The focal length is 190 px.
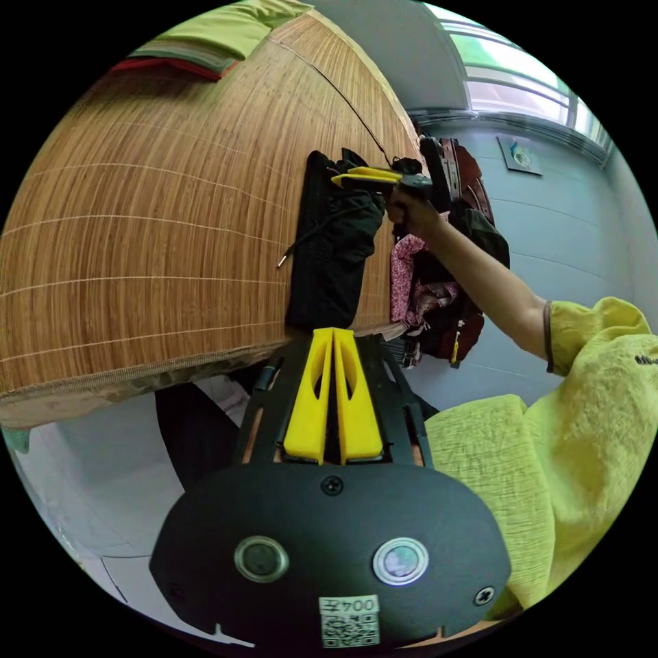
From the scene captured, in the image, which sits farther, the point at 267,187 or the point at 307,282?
the point at 307,282

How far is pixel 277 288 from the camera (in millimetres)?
380

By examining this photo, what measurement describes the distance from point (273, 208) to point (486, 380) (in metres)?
2.576

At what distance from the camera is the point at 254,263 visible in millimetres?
324

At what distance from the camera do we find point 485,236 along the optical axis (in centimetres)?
76.0

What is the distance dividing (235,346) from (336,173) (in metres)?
0.482

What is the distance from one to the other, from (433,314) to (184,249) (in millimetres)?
1180

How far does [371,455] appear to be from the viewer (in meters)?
0.061

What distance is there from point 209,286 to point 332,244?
1.031ft

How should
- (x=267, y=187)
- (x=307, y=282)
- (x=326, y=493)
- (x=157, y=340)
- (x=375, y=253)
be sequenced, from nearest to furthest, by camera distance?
(x=326, y=493) → (x=157, y=340) → (x=267, y=187) → (x=307, y=282) → (x=375, y=253)

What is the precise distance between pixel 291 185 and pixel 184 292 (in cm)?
31.3

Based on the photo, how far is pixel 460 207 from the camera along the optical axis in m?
0.742

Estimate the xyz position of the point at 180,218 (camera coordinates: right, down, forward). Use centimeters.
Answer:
(-22.1, -17.4, 19.9)

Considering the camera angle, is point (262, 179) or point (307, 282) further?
point (307, 282)

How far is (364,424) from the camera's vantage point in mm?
70

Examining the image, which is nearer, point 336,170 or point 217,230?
point 217,230

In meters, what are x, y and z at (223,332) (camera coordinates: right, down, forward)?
(-0.183, -0.006, 0.301)

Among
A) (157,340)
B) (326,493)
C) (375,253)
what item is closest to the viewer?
(326,493)

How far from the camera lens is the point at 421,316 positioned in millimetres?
1069

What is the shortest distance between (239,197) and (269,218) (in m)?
0.073

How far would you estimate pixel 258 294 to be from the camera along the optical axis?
0.344 m

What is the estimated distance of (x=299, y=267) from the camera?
1.327 feet

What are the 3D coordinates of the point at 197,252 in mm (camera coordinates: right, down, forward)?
(-203, -128, 237)
